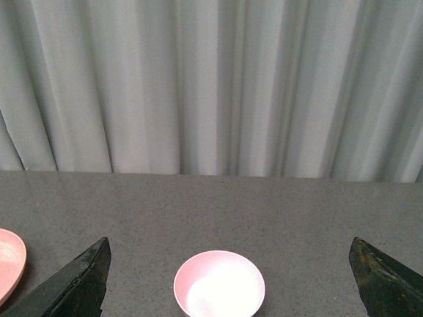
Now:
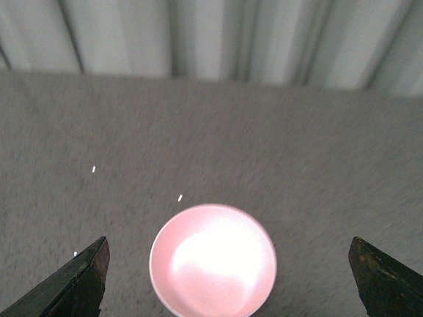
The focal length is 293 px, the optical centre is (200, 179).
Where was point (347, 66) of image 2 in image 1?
[309, 161]
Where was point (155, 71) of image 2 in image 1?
[168, 170]
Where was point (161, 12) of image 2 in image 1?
[174, 129]
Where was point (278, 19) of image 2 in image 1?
[255, 132]
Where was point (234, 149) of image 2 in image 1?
[230, 220]
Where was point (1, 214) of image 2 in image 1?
[55, 269]
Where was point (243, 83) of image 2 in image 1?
[234, 176]
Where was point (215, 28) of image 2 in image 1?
[211, 139]
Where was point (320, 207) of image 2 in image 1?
[298, 257]
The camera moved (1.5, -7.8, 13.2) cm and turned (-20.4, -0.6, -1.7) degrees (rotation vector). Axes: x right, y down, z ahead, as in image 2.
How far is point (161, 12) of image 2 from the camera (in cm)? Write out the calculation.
Match in image 1: (174, 129)
Lens distortion: small
Corrected for the turn = (174, 129) rotated by (20.4, 0.6, 1.7) degrees = (177, 9)
Shift in x = 177 - 161 = 16 px
Pixels from centre = 177 - 200 = -23 px
Depth = (focal length * move right - pixels from centre * move ahead) / shift = (293 * 1.5 - (-23) * 13.2) / 16 = (439.5 - (-303.6)) / 16 = 743.1 / 16 = 46.4 cm
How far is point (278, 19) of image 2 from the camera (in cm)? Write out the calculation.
Match in image 1: (255, 132)
Lens distortion: small
Corrected for the turn = (255, 132) rotated by (20.4, 0.6, 1.7) degrees = (269, 15)
Shift in x = 269 - 278 = -9 px, too small to triangulate
Depth by eye ~ 47.3 cm
